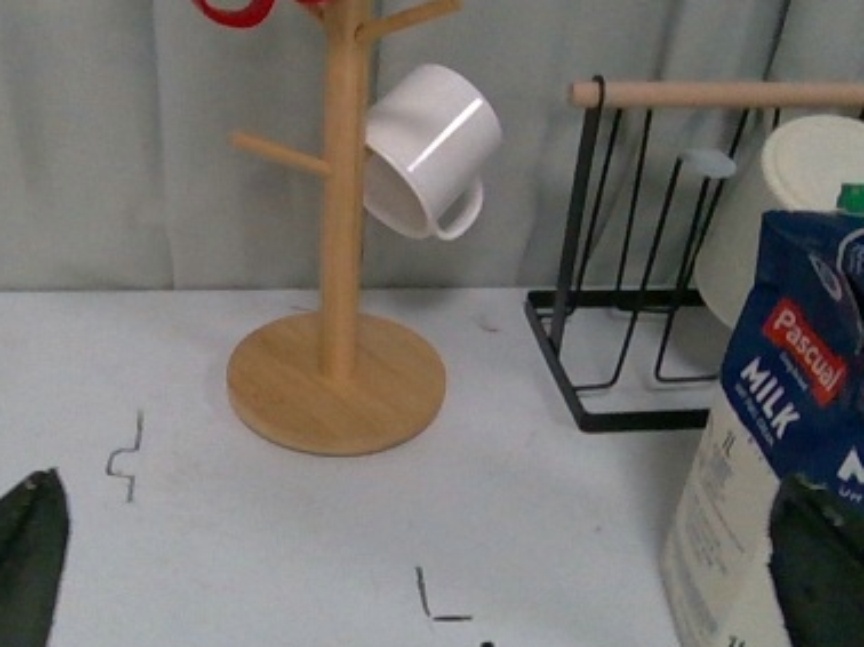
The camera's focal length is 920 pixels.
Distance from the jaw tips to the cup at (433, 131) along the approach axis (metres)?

0.358m

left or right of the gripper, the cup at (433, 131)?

right

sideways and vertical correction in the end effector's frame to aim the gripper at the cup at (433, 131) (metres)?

0.050m right and 0.092m down

